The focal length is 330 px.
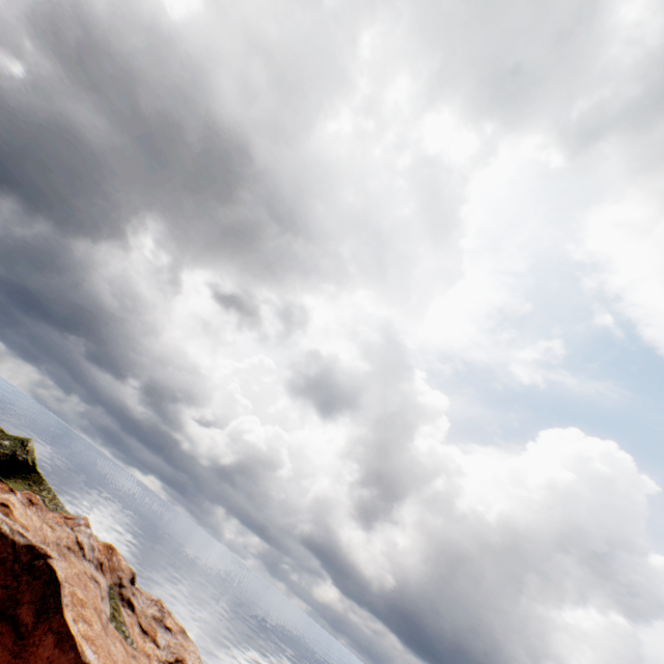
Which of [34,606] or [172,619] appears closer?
[34,606]

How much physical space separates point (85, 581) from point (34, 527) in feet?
24.0

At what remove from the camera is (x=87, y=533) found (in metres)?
35.1

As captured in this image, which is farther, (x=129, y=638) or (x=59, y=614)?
(x=129, y=638)

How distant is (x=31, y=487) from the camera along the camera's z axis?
1570 inches

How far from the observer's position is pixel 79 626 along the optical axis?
81.8 feet

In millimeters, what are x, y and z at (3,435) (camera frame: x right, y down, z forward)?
(-43271, 13604, 43750)

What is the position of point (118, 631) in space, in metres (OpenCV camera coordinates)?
(-21.83, 30.65, 34.00)

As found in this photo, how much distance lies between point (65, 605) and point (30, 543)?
5.28 metres

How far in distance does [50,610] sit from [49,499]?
73.9 ft

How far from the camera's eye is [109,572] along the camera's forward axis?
37375mm

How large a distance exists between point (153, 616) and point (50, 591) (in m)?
23.3

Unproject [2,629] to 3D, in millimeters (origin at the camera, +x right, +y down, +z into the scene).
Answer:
(-21441, 19347, 21609)

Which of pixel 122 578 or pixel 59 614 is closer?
pixel 59 614

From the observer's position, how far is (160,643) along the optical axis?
127ft

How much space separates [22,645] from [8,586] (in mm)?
3864

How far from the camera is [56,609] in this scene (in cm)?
2311

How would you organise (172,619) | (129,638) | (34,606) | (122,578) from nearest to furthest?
(34,606) → (129,638) → (122,578) → (172,619)

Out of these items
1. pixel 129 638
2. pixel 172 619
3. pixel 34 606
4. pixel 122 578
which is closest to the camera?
pixel 34 606

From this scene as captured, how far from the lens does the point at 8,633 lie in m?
21.6

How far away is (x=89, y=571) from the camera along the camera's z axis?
33.0 m

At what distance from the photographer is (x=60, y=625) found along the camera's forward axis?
22734 mm

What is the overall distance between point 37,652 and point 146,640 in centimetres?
2081
